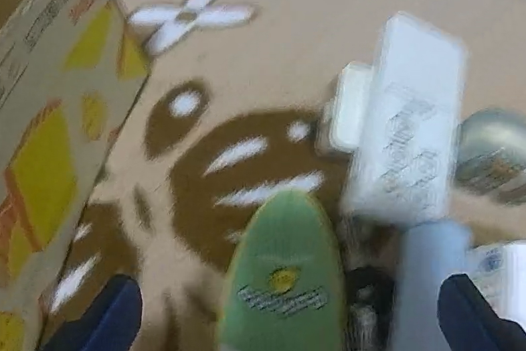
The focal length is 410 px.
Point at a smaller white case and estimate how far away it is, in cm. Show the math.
Location: (348, 112)
Endpoints: (335, 153), (354, 63)
Span in pixels = sqrt((354 - 335)^2 + (153 - 63)^2) = 92 px
True span ≈ 4.9 cm
Depth = focal length * true span / span in pixels = 410 * 4.9 / 92 = 21.8 cm
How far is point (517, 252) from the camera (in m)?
0.169
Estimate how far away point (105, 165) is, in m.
0.240
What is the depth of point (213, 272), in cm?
20.2
